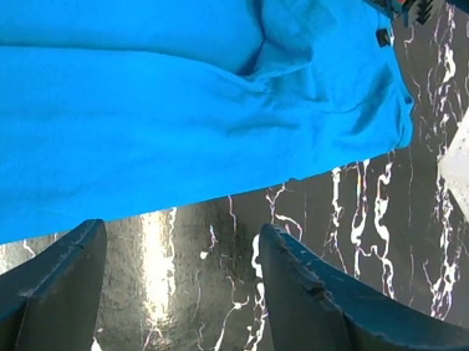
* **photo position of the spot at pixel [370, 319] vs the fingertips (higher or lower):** lower
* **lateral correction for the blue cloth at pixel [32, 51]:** left
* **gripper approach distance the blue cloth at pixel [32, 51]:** 14 cm
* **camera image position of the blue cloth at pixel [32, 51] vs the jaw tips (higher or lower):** higher
